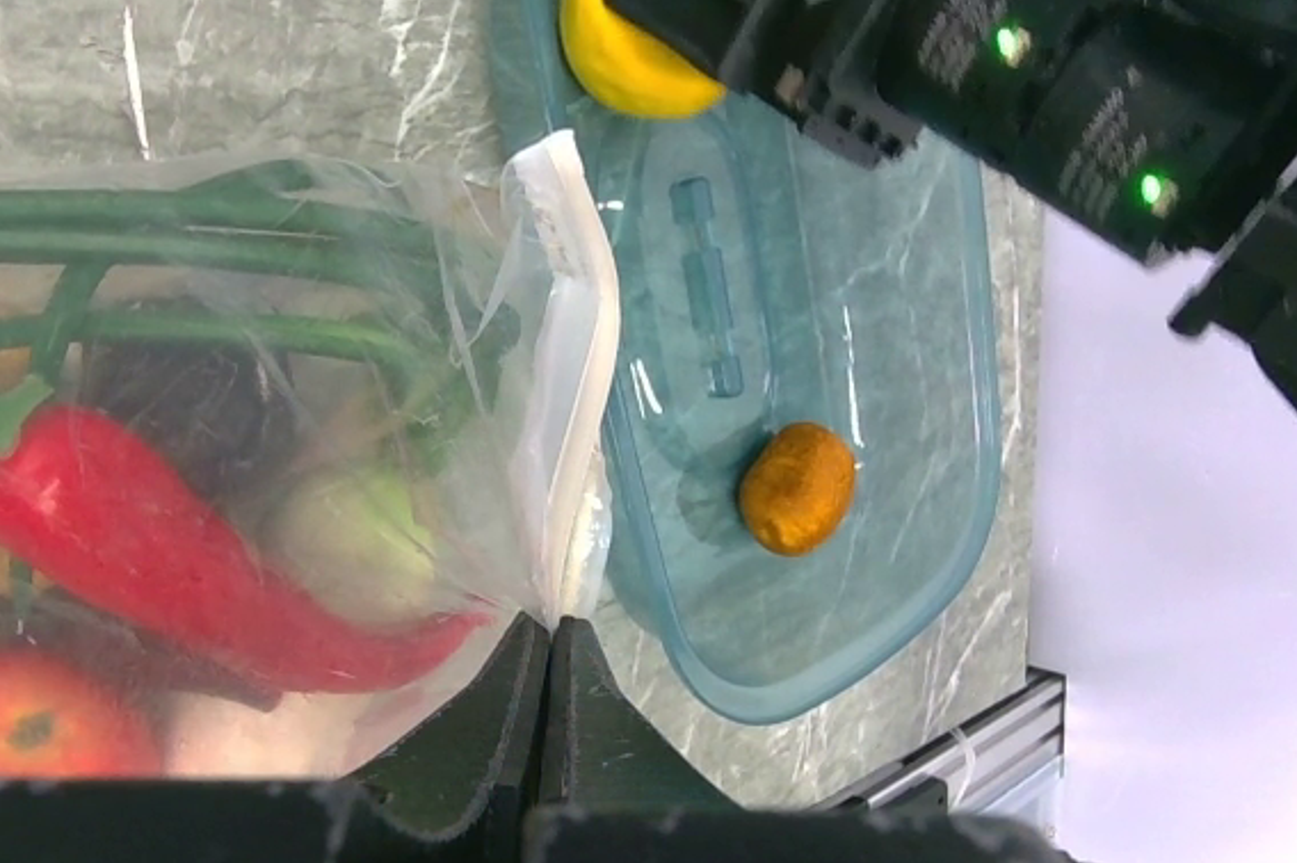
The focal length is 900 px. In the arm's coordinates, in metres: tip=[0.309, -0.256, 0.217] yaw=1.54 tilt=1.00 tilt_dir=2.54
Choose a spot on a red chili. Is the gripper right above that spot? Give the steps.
Red chili: pixel (67, 489)
Spot straight below the gripper: (224, 544)
Offset right in the picture ≈ -0.042 m
Offset up in the picture ≈ 0.018 m
Picture right, in the arm's axes = (cos(yaw), sin(yaw)) = (cos(1.54), sin(1.54)) = (0.031, 1.000)
Picture up, in the arm's axes = (-sin(yaw), cos(yaw)) = (-1.000, 0.031)
Move = offset right * picture right + offset up * picture up = -0.042 * (0.031, 1.000) + 0.018 * (-1.000, 0.031) = (-0.019, -0.041) m
Goal = tip + move = (0.309, -0.256) + (-0.019, -0.041) = (0.290, -0.297) m
Length of the move = sqrt((-0.019)^2 + (-0.041)^2) = 0.045 m
Lined up (within 0.02 m)? 0.045 >= 0.02, so no
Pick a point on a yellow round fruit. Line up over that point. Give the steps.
Yellow round fruit: pixel (622, 62)
Spot straight below the gripper: (224, 544)
Offset right in the picture ≈ 0.141 m
Offset up in the picture ≈ 0.176 m
Picture right, in the arm's axes = (cos(yaw), sin(yaw)) = (cos(1.54), sin(1.54)) = (0.031, 1.000)
Picture up, in the arm's axes = (-sin(yaw), cos(yaw)) = (-1.000, 0.031)
Move = offset right * picture right + offset up * picture up = 0.141 * (0.031, 1.000) + 0.176 * (-1.000, 0.031) = (-0.172, 0.146) m
Goal = tip + move = (0.309, -0.256) + (-0.172, 0.146) = (0.137, -0.110) m
Length of the move = sqrt((-0.172)^2 + 0.146^2) = 0.226 m
Lined up to begin with (within 0.02 m)? 0.226 >= 0.02, so no
